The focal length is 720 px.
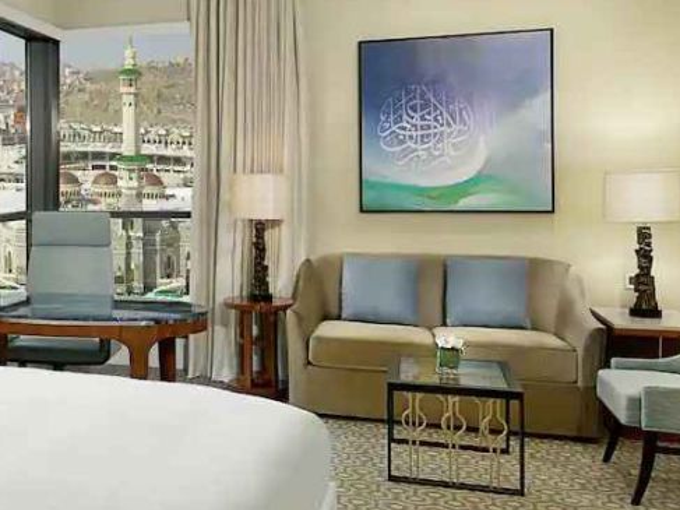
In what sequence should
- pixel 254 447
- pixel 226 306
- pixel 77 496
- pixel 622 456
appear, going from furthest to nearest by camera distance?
pixel 226 306 > pixel 622 456 > pixel 254 447 > pixel 77 496

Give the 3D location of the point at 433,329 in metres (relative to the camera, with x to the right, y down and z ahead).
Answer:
(0.56, 0.44, 4.39)

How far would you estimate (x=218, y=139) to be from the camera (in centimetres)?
485

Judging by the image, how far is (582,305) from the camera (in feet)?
13.2

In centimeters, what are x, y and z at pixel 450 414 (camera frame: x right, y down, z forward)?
(53, 77, 354)

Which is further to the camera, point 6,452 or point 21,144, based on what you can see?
point 21,144

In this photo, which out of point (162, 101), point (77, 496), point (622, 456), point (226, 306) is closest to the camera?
point (77, 496)

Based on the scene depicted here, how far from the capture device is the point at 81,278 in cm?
416

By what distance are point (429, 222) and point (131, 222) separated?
2224 mm

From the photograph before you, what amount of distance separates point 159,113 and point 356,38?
5.22 ft

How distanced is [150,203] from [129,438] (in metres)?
3.67

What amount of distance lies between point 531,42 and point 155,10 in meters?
2.58

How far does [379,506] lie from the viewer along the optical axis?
3016 millimetres

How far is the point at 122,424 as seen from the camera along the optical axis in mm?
1915

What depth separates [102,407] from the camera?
2049 mm

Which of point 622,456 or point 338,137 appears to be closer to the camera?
point 622,456

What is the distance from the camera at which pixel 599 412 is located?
3.90 m

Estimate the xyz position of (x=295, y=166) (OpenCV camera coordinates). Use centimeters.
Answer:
(-30, -59, 475)

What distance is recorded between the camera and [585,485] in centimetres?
331

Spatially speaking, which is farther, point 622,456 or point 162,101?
point 162,101

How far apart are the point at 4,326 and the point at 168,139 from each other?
7.37 feet

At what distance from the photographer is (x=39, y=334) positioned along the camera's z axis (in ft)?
11.1

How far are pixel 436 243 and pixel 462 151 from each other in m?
0.61
